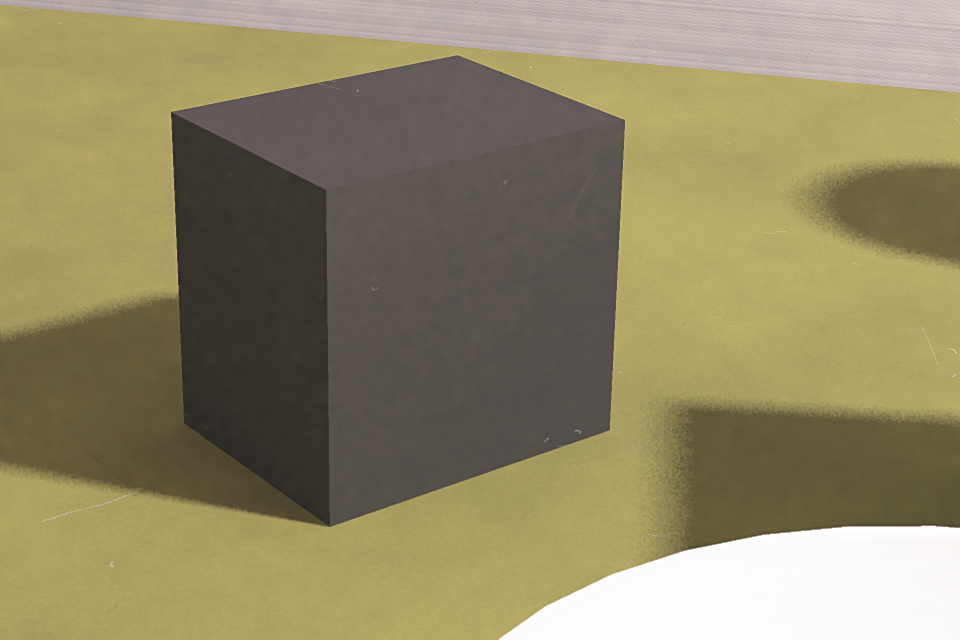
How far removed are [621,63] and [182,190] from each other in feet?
0.93

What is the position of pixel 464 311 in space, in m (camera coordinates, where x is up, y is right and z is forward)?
(0.002, -0.003, 0.375)

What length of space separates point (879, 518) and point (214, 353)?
12.8 centimetres

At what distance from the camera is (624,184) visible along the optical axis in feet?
1.78

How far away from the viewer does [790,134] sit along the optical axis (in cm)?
58.4

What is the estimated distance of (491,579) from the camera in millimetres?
357

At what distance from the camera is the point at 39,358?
0.44 m

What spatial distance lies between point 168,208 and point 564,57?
176 millimetres

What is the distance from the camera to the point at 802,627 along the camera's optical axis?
29.7 centimetres

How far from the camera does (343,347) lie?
36.0cm

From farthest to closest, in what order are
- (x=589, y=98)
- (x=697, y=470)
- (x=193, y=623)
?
(x=589, y=98)
(x=697, y=470)
(x=193, y=623)

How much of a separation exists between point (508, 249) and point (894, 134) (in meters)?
0.24

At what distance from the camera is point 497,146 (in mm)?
369

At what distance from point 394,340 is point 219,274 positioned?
0.127ft

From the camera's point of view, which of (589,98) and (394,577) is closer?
(394,577)

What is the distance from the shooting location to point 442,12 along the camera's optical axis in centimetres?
87.6

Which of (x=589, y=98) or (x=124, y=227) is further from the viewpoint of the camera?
(x=589, y=98)

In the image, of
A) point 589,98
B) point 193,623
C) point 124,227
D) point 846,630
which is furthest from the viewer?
point 589,98

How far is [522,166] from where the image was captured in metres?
0.37

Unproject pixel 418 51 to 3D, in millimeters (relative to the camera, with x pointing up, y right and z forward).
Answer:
(85, -19, 653)

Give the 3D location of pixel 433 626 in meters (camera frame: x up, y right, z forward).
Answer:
(-0.051, -0.008, 0.342)

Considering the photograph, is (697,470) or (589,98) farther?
(589,98)
